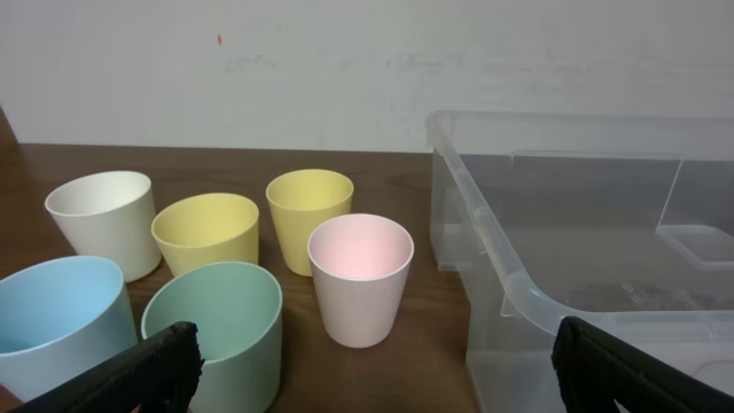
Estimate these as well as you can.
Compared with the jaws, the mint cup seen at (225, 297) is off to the left.
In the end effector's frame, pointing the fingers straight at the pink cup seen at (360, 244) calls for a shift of 0.3 inches left and 3.5 inches down.
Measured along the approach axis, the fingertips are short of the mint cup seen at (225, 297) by 5.1 inches.
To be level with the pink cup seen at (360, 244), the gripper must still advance 7.5 inches.
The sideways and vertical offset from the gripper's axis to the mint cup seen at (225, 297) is 3.8 inches left and 3.7 inches down.
